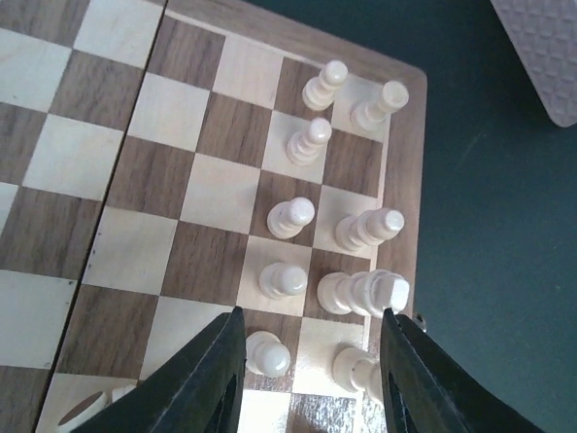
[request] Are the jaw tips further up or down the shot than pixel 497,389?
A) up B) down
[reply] A)
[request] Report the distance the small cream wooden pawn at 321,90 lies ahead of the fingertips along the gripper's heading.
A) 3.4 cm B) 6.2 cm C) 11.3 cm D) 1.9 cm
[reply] C)
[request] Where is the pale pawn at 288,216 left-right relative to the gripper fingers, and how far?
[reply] Left 1.1 cm.
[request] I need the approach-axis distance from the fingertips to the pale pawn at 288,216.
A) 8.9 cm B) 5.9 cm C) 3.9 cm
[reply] B)
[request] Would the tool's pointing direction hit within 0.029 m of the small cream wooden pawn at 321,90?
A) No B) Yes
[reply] A)
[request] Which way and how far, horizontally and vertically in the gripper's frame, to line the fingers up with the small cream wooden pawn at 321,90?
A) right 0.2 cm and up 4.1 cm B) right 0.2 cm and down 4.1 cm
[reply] A)
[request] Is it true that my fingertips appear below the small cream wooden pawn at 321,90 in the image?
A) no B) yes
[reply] B)
